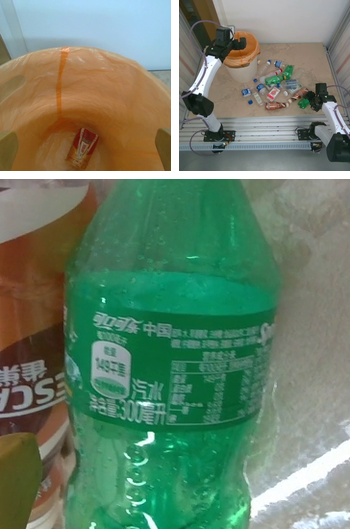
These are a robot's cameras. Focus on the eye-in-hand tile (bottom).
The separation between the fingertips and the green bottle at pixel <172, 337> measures 31 millimetres.
